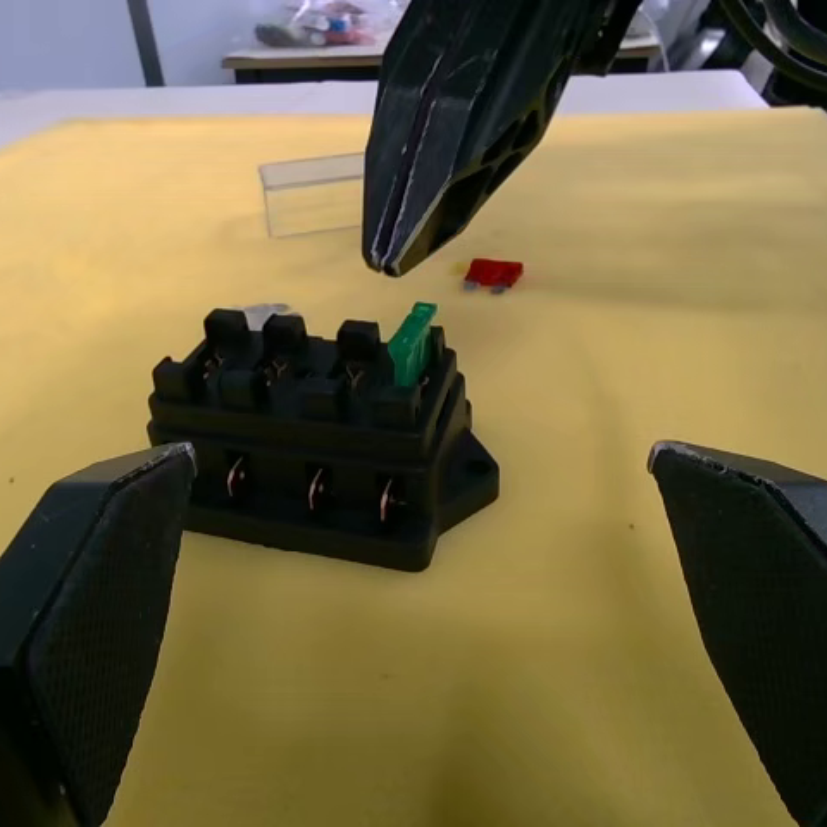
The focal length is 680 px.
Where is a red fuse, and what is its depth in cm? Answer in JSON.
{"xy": [491, 274], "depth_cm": 23.6}
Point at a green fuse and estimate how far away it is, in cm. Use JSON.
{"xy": [407, 348], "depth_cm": 13.5}
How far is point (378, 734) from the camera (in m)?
0.108
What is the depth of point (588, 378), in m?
0.186
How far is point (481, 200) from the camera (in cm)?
12.6
